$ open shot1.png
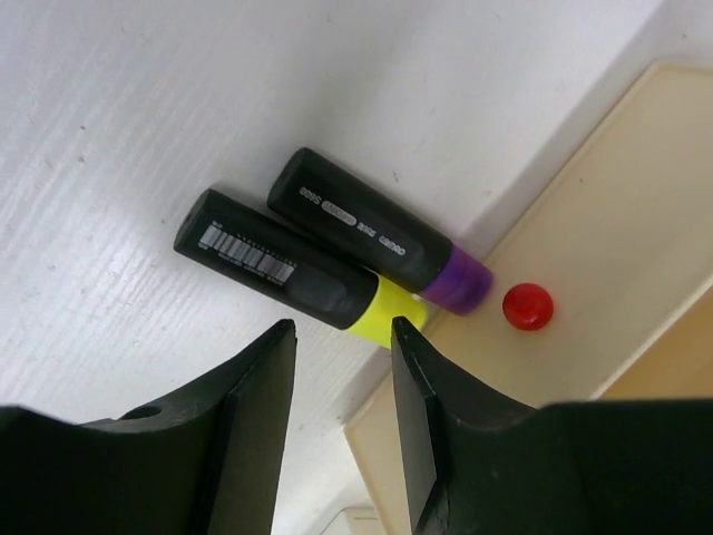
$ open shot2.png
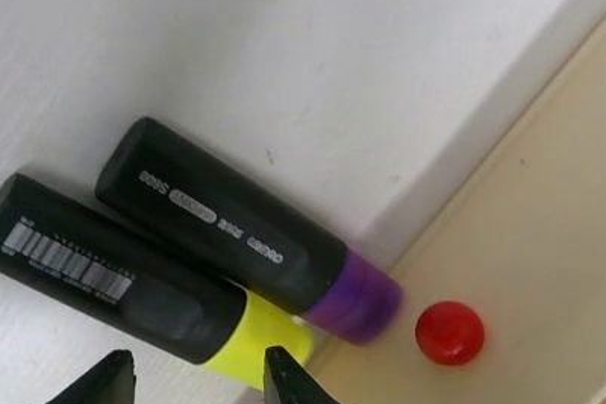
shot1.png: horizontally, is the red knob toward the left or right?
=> Right.
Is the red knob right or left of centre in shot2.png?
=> Right.
